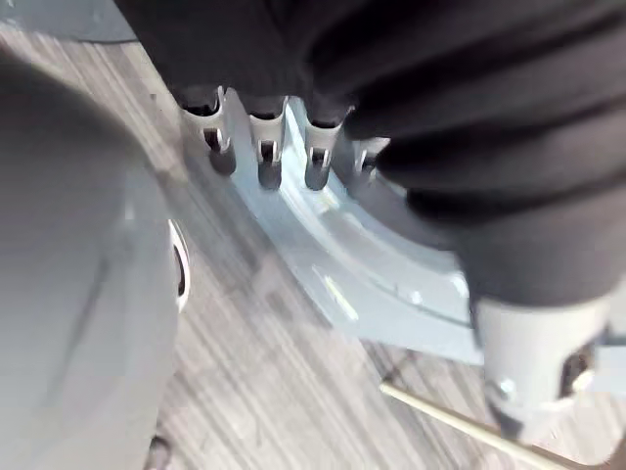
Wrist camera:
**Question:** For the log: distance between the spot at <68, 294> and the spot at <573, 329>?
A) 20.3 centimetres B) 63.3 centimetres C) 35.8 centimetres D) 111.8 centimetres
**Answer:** A

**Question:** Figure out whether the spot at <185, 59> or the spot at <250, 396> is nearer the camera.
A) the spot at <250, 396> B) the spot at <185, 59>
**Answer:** B

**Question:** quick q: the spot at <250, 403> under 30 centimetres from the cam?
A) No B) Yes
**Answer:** A

